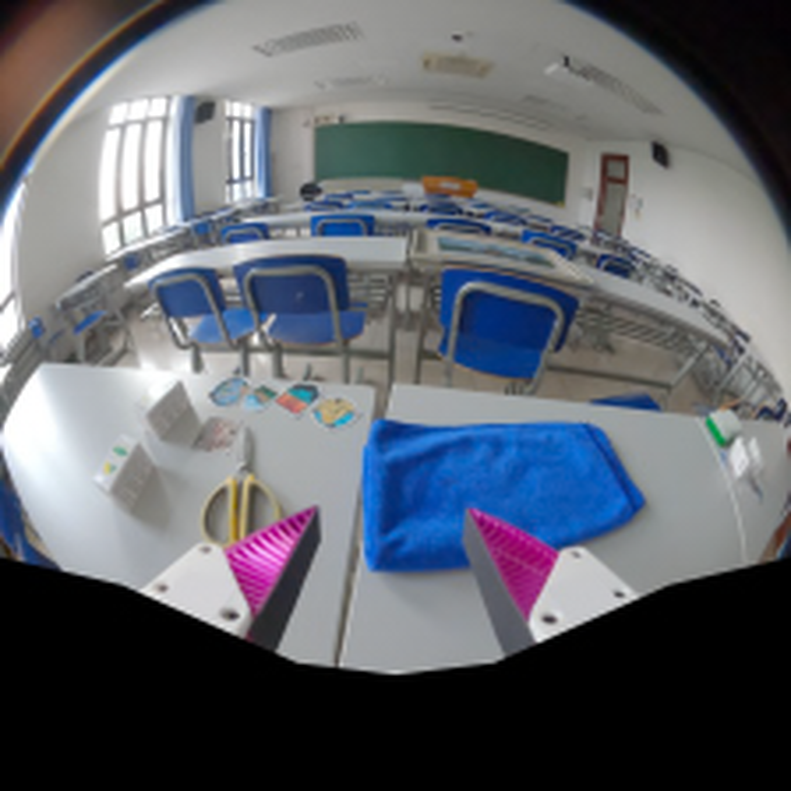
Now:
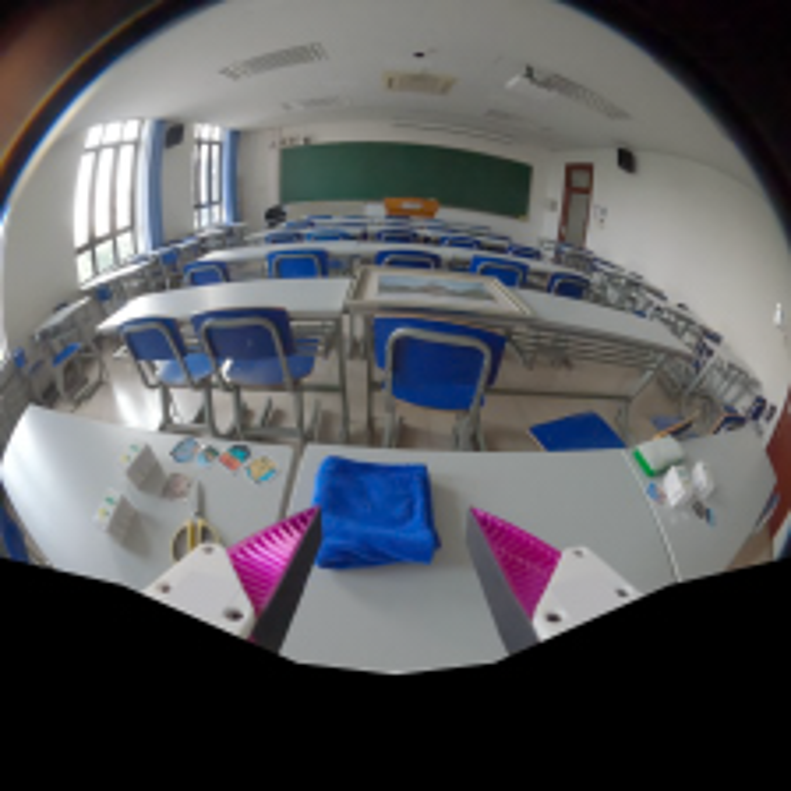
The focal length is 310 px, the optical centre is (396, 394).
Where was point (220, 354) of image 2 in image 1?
[264, 309]
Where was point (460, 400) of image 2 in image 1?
[524, 367]
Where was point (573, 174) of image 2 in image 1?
[609, 164]
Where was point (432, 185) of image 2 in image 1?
[470, 166]
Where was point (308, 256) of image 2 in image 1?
[355, 220]
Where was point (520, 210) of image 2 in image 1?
[557, 196]
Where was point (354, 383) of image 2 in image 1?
[401, 352]
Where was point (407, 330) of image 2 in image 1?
[479, 284]
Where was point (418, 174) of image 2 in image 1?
[455, 155]
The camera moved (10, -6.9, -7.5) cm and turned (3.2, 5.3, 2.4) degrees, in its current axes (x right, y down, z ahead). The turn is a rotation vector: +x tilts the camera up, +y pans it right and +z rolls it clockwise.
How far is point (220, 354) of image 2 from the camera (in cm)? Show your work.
Match in image 1: (264, 309)
Lens distortion: too large to triangulate
Estimated depth: about 98.8 cm
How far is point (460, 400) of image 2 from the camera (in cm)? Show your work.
Match in image 1: (524, 367)
Lens distortion: too large to triangulate
Estimated depth: about 106.7 cm
